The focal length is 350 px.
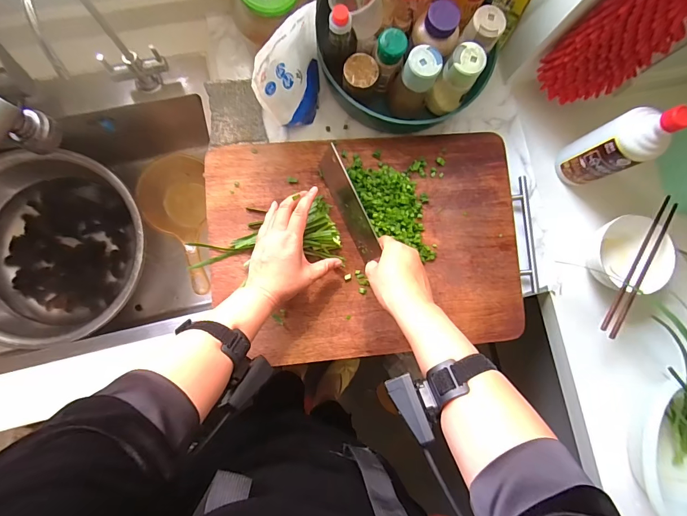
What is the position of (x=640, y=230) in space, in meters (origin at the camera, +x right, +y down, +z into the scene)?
(0.499, -0.047, 0.596)

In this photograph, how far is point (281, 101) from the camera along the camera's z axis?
1.684 ft

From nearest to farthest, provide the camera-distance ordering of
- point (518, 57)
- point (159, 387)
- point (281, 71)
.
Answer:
point (159, 387) → point (281, 71) → point (518, 57)

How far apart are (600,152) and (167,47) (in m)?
0.701

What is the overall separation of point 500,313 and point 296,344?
33.7 centimetres

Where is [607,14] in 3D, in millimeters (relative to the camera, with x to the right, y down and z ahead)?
(341, -313, 458)

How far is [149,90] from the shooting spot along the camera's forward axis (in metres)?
0.583

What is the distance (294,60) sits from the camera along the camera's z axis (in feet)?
1.618

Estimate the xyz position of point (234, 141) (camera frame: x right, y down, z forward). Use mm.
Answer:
(-179, -191, 582)

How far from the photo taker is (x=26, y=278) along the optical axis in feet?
2.314

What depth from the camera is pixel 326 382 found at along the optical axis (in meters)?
1.280

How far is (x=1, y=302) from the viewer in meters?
0.683

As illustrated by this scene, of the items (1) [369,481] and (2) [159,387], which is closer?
(2) [159,387]

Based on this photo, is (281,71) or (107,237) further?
(107,237)

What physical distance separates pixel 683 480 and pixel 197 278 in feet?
3.074

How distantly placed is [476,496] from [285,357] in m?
0.323

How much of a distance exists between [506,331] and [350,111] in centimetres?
45.0

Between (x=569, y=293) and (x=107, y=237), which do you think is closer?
(x=569, y=293)

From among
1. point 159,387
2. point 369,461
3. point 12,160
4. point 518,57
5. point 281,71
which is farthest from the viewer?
point 12,160

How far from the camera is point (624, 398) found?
0.608 meters

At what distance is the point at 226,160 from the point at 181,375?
344mm

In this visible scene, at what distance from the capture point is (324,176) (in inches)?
22.51

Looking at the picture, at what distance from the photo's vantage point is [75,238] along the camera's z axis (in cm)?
72.1
